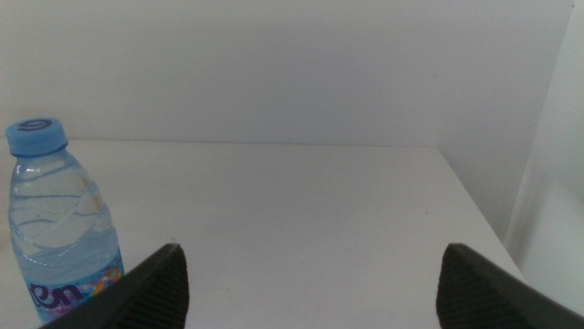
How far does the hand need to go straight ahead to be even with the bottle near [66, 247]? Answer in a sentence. Ignoring sideways offset, the bottle near [66, 247] is ahead of the fingertips along the gripper's pointing direction by 13.6cm.
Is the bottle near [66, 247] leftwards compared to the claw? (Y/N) Y.
